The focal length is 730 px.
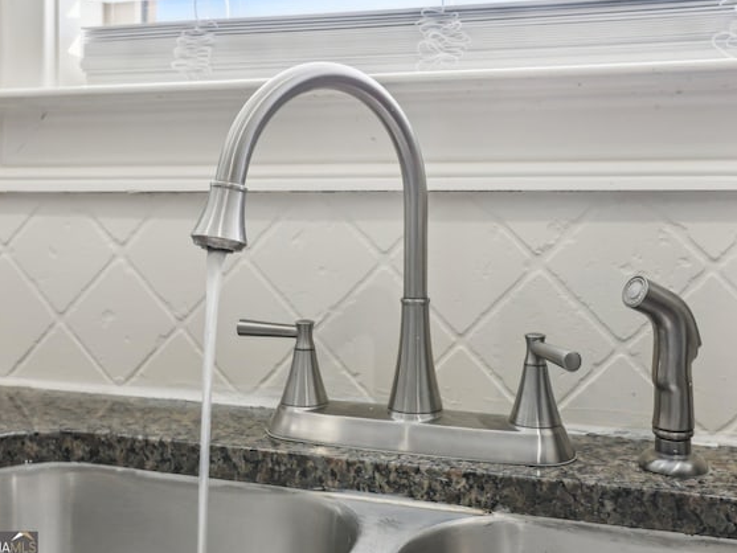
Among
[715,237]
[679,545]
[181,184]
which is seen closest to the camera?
[679,545]

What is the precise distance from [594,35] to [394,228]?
0.31 metres

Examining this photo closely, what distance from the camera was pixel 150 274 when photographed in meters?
0.91

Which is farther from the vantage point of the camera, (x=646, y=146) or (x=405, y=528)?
(x=646, y=146)

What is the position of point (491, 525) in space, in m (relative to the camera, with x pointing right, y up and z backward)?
(0.11, -0.21, -0.62)

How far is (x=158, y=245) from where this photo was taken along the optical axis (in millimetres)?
904

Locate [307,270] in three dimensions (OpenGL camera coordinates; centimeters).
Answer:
(-7, 1, -85)

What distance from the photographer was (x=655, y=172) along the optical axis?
0.74m

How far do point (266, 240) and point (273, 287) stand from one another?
2.2 inches

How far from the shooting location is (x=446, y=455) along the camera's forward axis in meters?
0.67

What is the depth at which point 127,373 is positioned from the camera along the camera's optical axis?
0.91 meters

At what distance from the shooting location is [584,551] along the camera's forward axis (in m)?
0.60

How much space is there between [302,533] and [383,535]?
0.11m

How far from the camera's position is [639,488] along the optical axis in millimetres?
601

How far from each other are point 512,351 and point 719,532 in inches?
10.6

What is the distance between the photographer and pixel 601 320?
759 mm

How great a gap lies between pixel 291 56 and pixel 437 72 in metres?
0.22

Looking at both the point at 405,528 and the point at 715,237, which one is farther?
the point at 715,237

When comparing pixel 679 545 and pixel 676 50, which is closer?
pixel 679 545

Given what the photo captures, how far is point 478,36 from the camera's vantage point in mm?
847

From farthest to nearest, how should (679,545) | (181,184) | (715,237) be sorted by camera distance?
(181,184), (715,237), (679,545)

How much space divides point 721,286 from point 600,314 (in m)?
0.12

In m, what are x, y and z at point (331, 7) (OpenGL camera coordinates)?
(-0.05, 0.34, -0.93)
